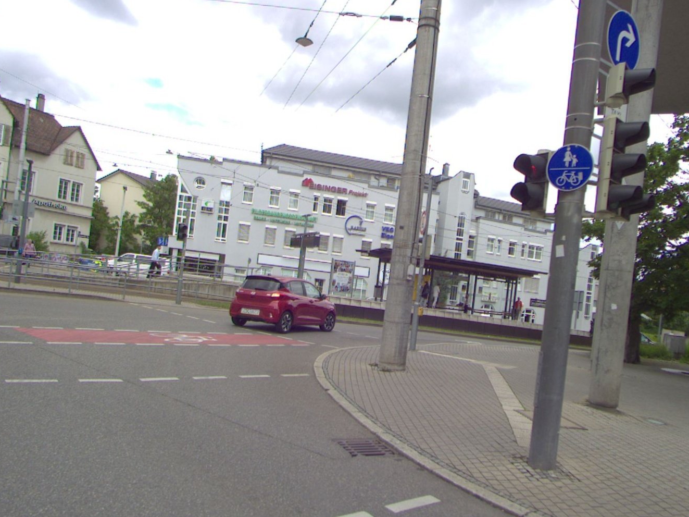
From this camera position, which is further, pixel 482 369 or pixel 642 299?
pixel 642 299

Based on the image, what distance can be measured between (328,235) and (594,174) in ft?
136

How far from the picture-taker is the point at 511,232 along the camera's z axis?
174 feet

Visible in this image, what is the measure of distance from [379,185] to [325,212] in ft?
19.6

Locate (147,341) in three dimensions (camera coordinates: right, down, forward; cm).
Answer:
(-363, 148, 956)

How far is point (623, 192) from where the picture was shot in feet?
14.3

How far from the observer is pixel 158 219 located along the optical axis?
5720cm

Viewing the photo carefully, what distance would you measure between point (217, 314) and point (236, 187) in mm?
28940

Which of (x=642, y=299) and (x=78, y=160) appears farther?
(x=78, y=160)

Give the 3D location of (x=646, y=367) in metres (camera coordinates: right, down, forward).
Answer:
(10.48, 3.63, 17.30)

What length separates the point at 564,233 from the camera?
55.4 m

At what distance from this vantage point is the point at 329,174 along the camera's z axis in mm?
46351

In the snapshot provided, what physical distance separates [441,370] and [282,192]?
37.3 meters

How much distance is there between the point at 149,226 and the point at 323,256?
2111cm

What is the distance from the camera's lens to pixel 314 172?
5047 cm

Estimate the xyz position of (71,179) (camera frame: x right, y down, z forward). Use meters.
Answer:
(-24.97, -6.90, 48.44)

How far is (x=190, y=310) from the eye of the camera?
17.0m

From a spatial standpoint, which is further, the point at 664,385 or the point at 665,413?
the point at 664,385

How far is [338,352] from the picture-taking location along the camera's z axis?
11.0m

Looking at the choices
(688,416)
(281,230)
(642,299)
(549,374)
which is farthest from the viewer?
(281,230)

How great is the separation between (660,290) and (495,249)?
35969 millimetres

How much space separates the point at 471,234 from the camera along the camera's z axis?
2034 inches

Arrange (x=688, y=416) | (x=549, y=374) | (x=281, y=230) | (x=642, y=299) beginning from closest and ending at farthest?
(x=688, y=416) < (x=549, y=374) < (x=642, y=299) < (x=281, y=230)
